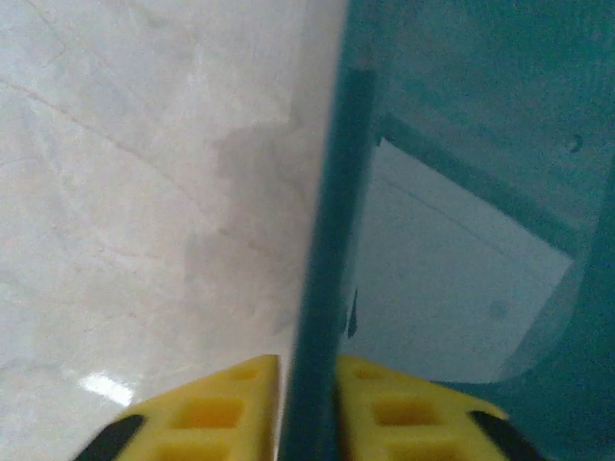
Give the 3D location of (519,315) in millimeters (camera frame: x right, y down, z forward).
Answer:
(71, 27, 122)

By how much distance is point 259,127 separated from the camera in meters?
0.107

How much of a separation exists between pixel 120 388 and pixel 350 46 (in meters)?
0.123

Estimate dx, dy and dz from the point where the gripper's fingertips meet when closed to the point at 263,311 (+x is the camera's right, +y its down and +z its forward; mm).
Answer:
(-13, -10, 24)

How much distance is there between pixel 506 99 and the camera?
108mm

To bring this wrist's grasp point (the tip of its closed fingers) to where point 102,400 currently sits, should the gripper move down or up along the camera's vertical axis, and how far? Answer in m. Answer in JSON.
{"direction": "down", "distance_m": 0.018}

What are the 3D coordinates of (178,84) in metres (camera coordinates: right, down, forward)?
(-0.034, -0.040, 0.103)

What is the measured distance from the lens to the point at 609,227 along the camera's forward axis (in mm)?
118

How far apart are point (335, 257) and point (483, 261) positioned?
0.153 ft

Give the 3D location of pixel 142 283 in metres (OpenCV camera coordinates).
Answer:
(-0.047, 0.016, 0.112)

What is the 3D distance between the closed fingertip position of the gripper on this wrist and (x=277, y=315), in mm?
27

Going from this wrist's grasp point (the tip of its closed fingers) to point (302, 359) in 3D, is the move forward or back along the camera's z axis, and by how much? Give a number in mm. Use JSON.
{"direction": "forward", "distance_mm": 27}

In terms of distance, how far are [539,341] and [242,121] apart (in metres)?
0.119

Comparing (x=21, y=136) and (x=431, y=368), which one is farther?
(x=431, y=368)

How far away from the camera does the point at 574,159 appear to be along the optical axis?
113mm

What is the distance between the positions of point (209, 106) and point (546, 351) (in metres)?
0.133

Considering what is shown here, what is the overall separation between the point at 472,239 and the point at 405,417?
0.212 feet

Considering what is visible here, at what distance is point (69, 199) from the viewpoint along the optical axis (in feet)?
0.347

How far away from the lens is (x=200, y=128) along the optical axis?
0.105 metres

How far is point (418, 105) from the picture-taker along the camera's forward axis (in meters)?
0.107

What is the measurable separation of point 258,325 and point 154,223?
44mm

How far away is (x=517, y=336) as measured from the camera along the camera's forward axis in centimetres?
12.3

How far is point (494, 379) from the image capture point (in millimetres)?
126

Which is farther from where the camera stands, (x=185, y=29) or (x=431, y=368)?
(x=431, y=368)
